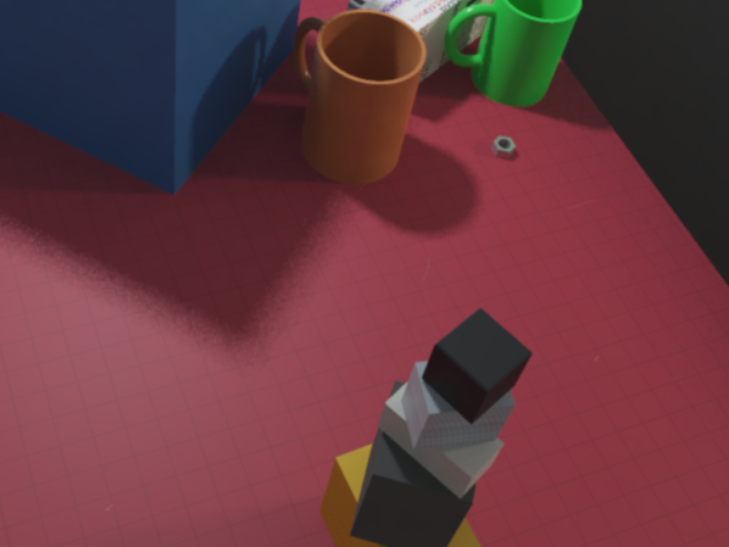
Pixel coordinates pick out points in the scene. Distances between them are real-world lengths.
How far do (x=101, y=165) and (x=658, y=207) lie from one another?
44.9 centimetres

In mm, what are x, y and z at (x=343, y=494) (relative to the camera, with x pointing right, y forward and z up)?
(-12, 586, -126)

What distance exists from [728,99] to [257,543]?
789mm

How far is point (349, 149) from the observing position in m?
0.77

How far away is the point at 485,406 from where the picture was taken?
0.44 meters

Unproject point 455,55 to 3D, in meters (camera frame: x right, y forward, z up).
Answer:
(0.077, 0.863, 0.185)

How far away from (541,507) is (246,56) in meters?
0.40

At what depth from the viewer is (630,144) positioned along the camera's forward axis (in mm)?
1324

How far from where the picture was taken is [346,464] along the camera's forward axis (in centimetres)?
57.8

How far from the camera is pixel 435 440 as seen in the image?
1.550ft

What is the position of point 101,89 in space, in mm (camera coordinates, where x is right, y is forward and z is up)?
(-187, 715, 131)

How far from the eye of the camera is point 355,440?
0.67 meters

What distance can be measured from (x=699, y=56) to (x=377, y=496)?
0.84m

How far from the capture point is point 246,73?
0.80 m

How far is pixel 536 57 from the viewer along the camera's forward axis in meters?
0.84

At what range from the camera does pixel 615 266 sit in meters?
0.80
